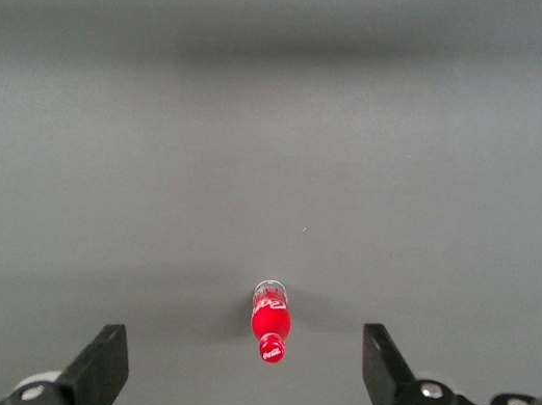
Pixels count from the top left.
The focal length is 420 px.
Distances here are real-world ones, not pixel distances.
Query: distance from point <188, 327> to point <239, 333>?
Result: The straight-line distance between point <188, 327> and point <239, 333> is 8.0 cm.
Query: For this image, determine the depth of point <275, 15>.
Result: The depth at point <275, 15> is 59.3 cm.
Query: Is the distance from the camera to point <239, 333> smaller than the distance from the camera to point <107, 371>? Yes or no?
Result: No.
Query: Any idea how far point <275, 15> is from point <398, 319>?
Result: Measured in 3D, the distance from point <275, 15> to point <398, 319> is 50.0 cm.
Query: What is the distance between the camera and point <488, 122>?
Result: The distance between the lens and point <488, 122> is 61.3 cm.
Query: How far off is point <263, 68> from whoever took this picture?
Result: The estimated depth of point <263, 68> from the camera is 60.3 cm.
